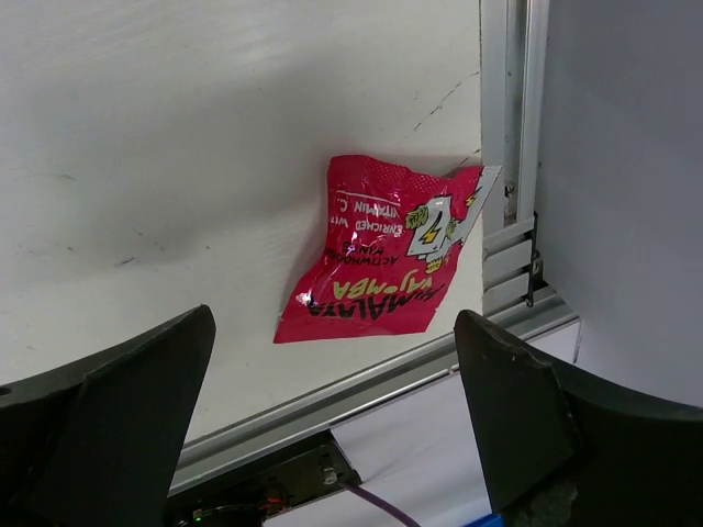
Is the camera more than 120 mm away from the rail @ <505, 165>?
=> yes
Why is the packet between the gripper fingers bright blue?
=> It isn't blue; it's red.
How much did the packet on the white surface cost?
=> I can't tell its price from the photo.
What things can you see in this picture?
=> I can see a shiny packet on a white surface, two dark gripper fingers, metal rails, and some electronics with a cable.
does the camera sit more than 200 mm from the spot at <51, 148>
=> no
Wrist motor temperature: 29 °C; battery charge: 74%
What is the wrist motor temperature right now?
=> 29 °C
